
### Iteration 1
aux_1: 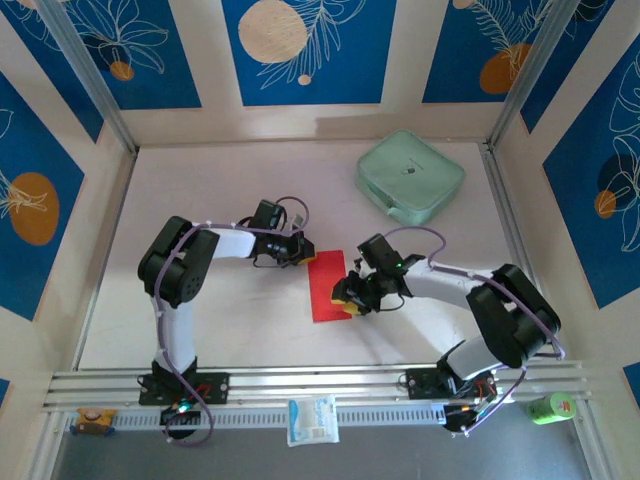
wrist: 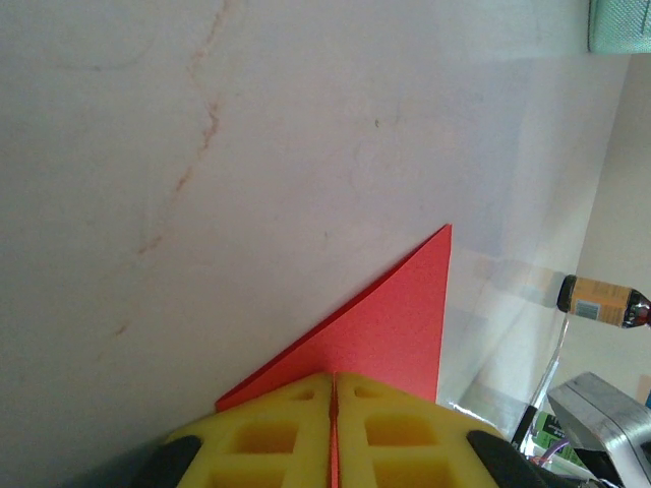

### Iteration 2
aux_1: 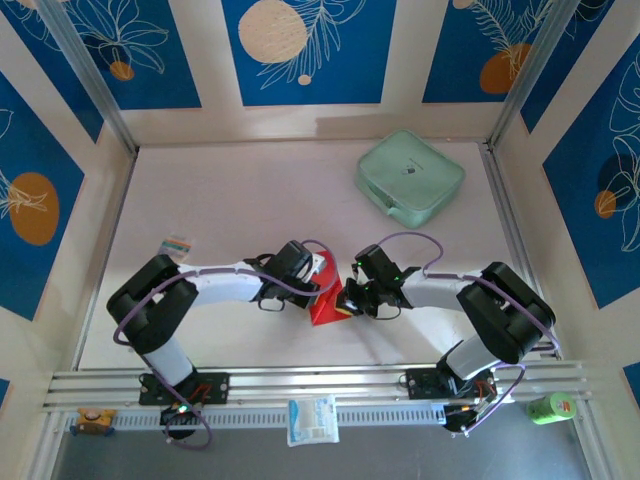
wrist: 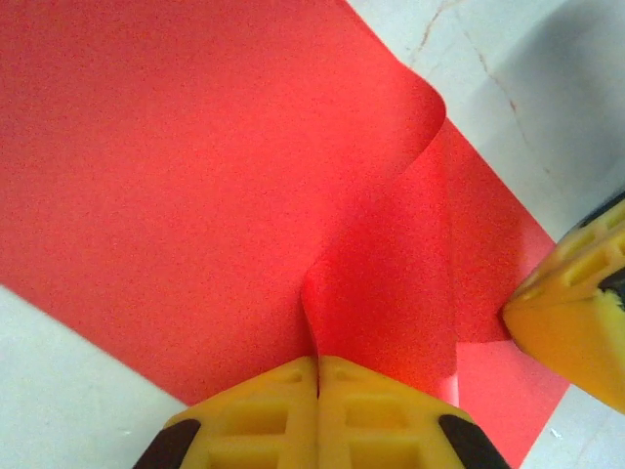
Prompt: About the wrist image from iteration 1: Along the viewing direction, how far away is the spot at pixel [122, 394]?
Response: about 57 mm

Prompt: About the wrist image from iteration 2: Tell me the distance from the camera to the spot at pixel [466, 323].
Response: about 110 mm

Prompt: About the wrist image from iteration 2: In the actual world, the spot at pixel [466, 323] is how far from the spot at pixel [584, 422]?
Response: about 61 mm

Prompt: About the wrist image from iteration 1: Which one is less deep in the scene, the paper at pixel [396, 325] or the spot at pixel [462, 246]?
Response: the paper at pixel [396, 325]

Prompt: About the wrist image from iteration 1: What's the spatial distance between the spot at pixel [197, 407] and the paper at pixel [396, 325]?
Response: about 68 mm

